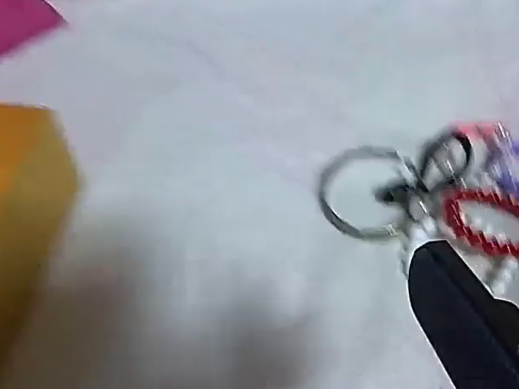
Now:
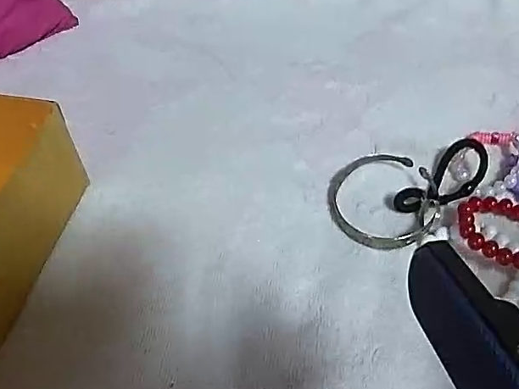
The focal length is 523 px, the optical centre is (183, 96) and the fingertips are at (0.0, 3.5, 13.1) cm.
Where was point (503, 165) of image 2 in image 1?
[487, 156]
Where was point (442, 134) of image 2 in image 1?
[426, 125]
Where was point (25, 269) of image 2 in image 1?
[24, 269]
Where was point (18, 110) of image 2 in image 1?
[11, 116]
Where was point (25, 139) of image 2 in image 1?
[20, 143]
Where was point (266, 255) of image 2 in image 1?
[259, 250]
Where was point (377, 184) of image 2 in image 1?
[364, 177]
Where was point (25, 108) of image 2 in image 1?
[19, 114]
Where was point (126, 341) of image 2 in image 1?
[126, 340]
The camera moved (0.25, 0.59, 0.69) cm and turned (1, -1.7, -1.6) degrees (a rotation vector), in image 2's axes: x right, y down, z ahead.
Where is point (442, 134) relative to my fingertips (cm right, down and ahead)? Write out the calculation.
Same point in image 1: (426, 125)
Lens distortion: too large to triangulate
Depth by eye ≈ 30.6 cm
Right of the camera ≈ 16.6 cm
Down from the camera ≈ 2.5 cm
Offset = (right, down, depth) - fingertips = (16.6, 2.5, 30.6) - (0.0, 3.5, 13.1) = (16.6, -1.0, 17.5) cm
If I closed now, would that point be between the fingertips? no
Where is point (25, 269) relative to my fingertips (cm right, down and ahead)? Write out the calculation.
Same point in image 1: (24, 269)
Lens distortion: too large to triangulate
Depth by eye ≈ 24.8 cm
Right of the camera ≈ -8.1 cm
Down from the camera ≈ 8.8 cm
Offset = (right, down, depth) - fingertips = (-8.1, 8.8, 24.8) - (0.0, 3.5, 13.1) = (-8.1, 5.3, 11.7) cm
If I closed now, would that point be between the fingertips? no
